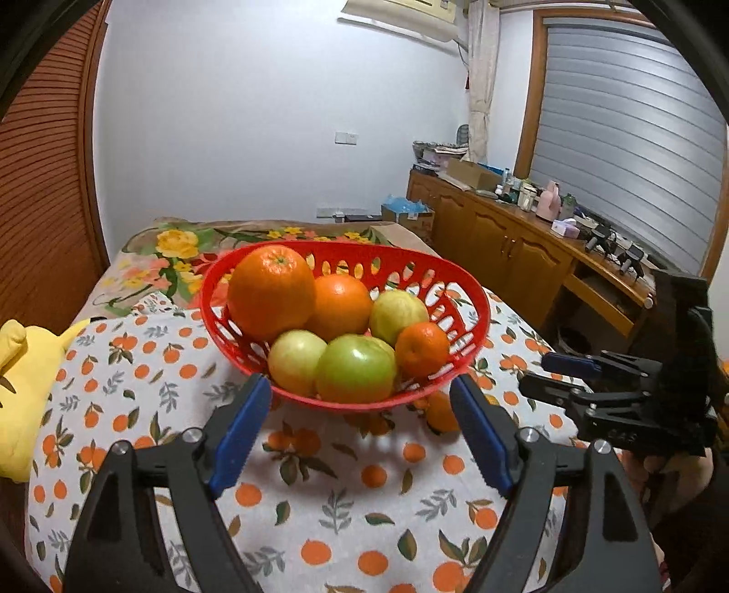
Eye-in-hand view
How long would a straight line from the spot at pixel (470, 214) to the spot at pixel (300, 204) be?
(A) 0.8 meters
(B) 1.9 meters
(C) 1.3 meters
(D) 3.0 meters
C
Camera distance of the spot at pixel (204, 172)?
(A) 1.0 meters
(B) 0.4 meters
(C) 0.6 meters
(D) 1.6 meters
D
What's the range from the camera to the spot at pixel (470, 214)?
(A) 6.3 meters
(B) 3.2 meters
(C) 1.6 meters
C
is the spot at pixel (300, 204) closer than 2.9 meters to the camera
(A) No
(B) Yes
B
